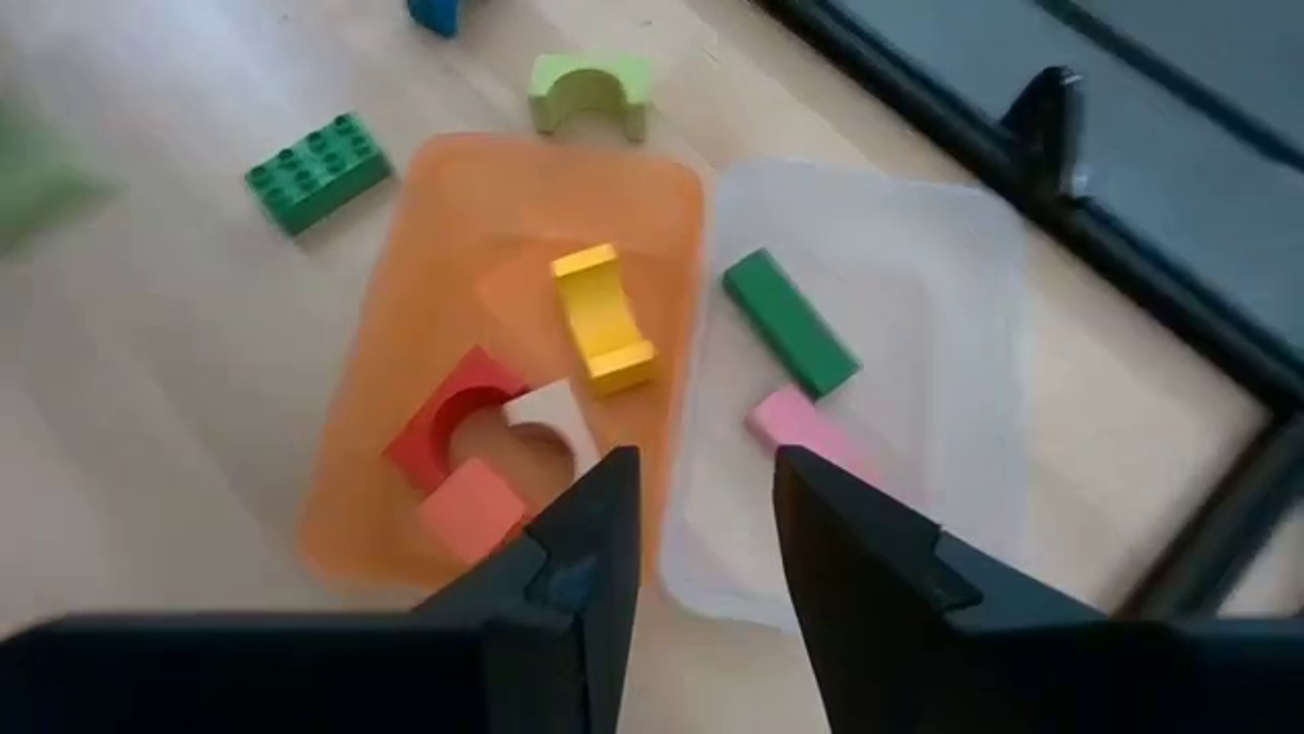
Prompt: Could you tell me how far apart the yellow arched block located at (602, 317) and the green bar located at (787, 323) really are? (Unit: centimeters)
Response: 8.9

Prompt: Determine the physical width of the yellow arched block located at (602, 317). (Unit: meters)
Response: 0.031

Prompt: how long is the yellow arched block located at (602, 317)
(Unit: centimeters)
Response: 6.6

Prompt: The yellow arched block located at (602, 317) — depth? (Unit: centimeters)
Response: 30.7

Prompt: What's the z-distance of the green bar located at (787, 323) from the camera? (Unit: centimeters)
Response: 31.8

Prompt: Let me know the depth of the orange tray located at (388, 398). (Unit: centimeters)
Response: 29.3

